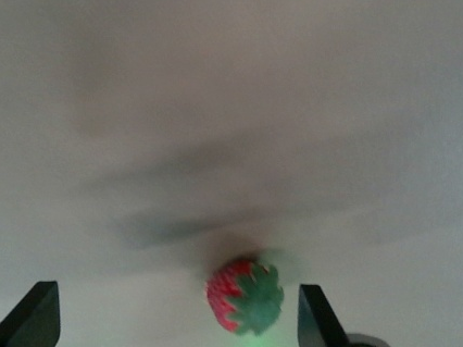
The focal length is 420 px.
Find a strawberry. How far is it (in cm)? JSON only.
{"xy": [245, 295], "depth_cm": 17.2}
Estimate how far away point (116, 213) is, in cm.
16.9
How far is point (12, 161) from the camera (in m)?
0.15
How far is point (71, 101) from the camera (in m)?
0.13
